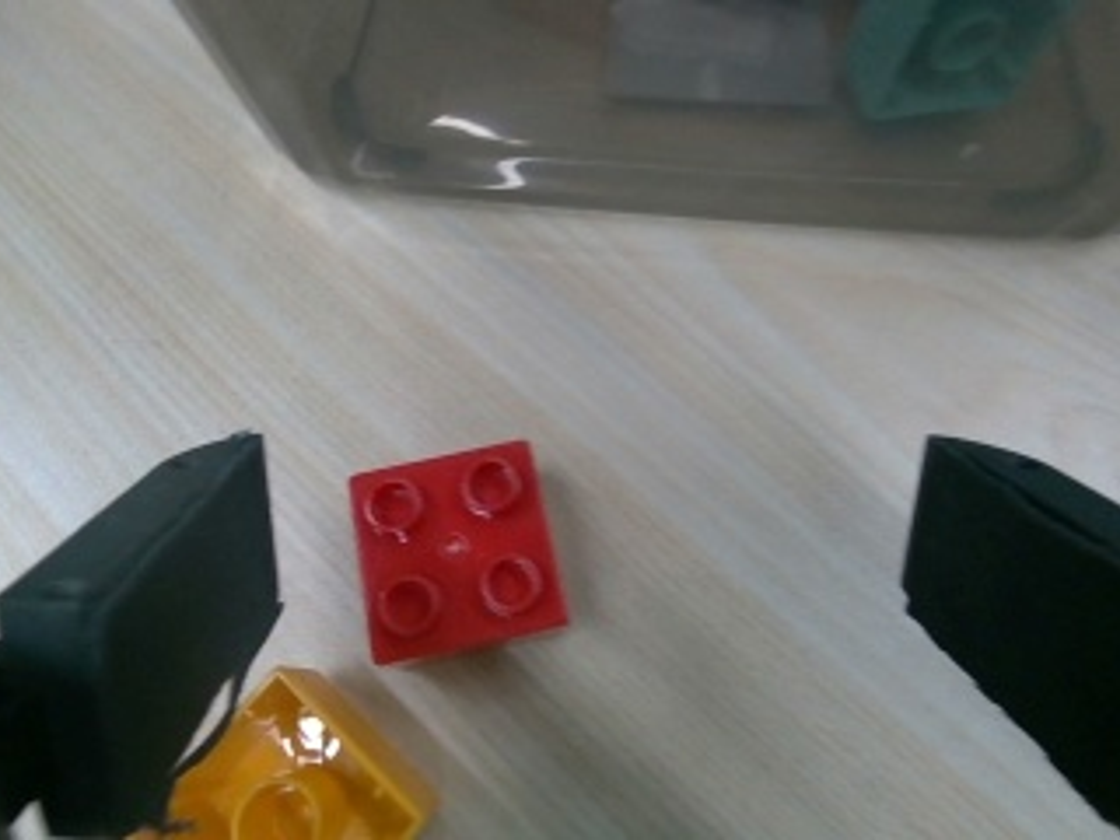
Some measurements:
Side to side, the width of the red four-stud brick seen at [460, 547] is about 3.1 centimetres.
The z-distance from the camera to the orange brick seen at [292, 782] is 11.3 centimetres.
